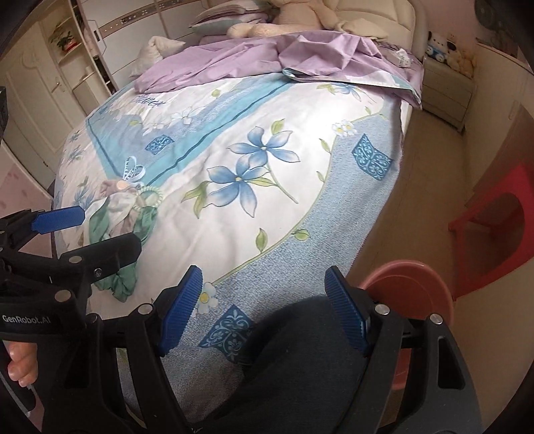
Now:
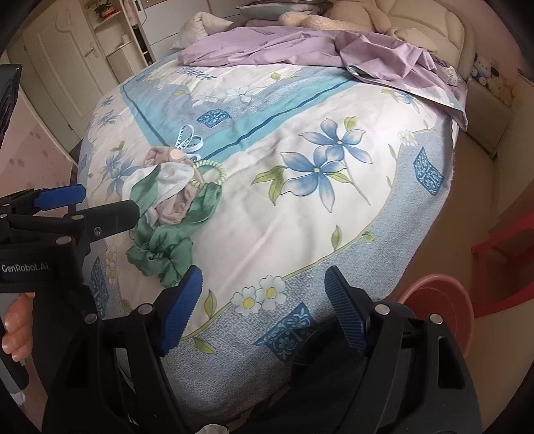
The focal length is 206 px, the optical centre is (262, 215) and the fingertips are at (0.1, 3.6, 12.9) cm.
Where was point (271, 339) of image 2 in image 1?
[219, 342]
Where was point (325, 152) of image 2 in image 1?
[248, 160]
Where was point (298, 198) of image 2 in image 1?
[219, 208]
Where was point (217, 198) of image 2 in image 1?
[152, 219]
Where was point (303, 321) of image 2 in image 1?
[240, 322]
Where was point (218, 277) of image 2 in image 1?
[156, 288]
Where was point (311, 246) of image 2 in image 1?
[235, 251]
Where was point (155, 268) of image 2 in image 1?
[106, 283]
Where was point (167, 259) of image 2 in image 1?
[115, 275]
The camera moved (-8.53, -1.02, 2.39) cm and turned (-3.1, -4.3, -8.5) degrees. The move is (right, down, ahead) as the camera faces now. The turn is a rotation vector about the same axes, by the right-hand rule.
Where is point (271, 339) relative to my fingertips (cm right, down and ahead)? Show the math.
Match in image 1: (219, 342)
Lens distortion: too large to triangulate
Estimated depth ≈ 24.8 cm
Right of the camera ≈ 1.3 cm
Down from the camera ≈ 17.1 cm
From the fingertips = (right, down, depth) - fingertips = (1.3, 17.1, 24.8) - (0.1, 3.6, 12.9) = (1.2, 13.5, 11.9) cm
Between the fingers? no
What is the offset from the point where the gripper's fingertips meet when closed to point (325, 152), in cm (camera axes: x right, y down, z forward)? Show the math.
Match in image 1: (248, 160)
Lens distortion: too large to triangulate
Estimated depth ≈ 31.4 cm
Right of the camera ≈ 10.2 cm
Down from the camera ≈ -10.4 cm
From the fingertips = (right, down, depth) - fingertips = (10.2, -10.4, 31.4) - (0.1, 3.6, 12.9) = (10.1, -14.0, 18.5) cm
Between the fingers? no
